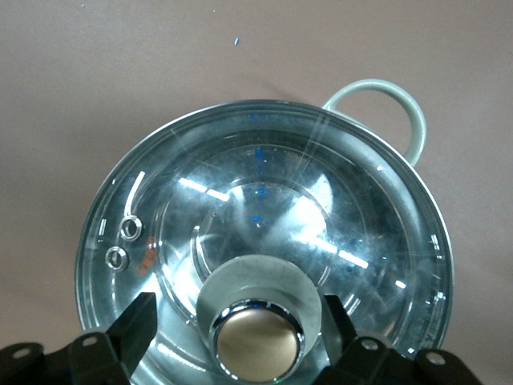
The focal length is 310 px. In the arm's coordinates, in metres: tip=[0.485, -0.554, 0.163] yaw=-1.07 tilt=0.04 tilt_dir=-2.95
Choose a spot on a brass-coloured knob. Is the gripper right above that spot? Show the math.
Brass-coloured knob: pixel (258, 335)
Where the gripper would land: (239, 313)
Error right in the image ≈ 0.010 m
Error up in the image ≈ 0.002 m
Image right, in the arm's axes = (cos(yaw), sin(yaw)) = (cos(-1.07), sin(-1.07)) = (0.480, -0.877)
Image up, in the arm's axes = (-sin(yaw), cos(yaw)) = (0.877, 0.480)
Move = error right × image right + error up × image up = 0.010 × (0.480, -0.877) + 0.002 × (0.877, 0.480) = (0.007, -0.008) m
Goal = tip + move = (0.485, -0.554) + (0.007, -0.008) = (0.492, -0.562) m
Distance to move = √(0.007² + (-0.008)²) = 0.011 m
Lined up (within 0.02 m)? 0.011 < 0.02, so yes
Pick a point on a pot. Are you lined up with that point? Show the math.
Pot: pixel (264, 241)
Where the gripper would land: (239, 313)
Error right in the image ≈ 0.014 m
Error up in the image ≈ 0.024 m
Image right, in the arm's axes = (cos(yaw), sin(yaw)) = (cos(-1.07), sin(-1.07)) = (0.480, -0.877)
Image up, in the arm's axes = (-sin(yaw), cos(yaw)) = (0.877, 0.480)
Move = error right × image right + error up × image up = 0.014 × (0.480, -0.877) + 0.024 × (0.877, 0.480) = (0.028, -0.001) m
Goal = tip + move = (0.485, -0.554) + (0.028, -0.001) = (0.513, -0.555) m
Distance to move = √(0.028² + (-0.001)²) = 0.028 m
Lined up (within 0.02 m)? 0.028 ≥ 0.02, so no
